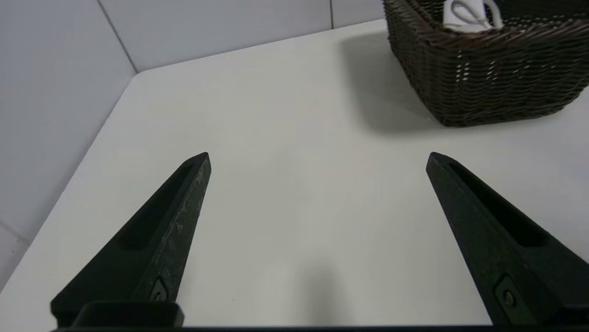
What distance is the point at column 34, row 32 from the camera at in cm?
36.2 centimetres.
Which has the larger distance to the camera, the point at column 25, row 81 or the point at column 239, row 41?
The point at column 239, row 41.
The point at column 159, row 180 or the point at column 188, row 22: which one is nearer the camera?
The point at column 159, row 180.
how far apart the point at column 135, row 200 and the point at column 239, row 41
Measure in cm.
40.7 centimetres.
